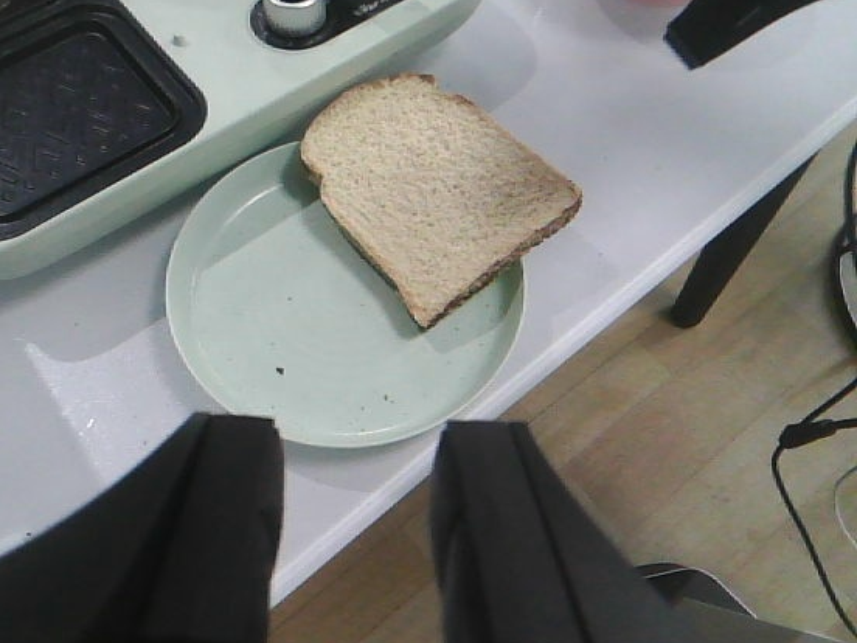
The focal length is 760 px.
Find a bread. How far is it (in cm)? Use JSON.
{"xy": [441, 198], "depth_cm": 40.7}
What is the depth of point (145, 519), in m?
0.084
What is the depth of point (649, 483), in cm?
116.9
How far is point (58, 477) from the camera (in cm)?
36.7
